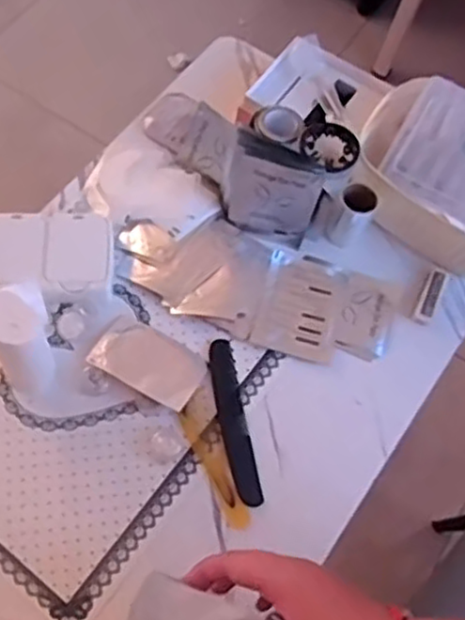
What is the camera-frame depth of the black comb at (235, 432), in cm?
67.9
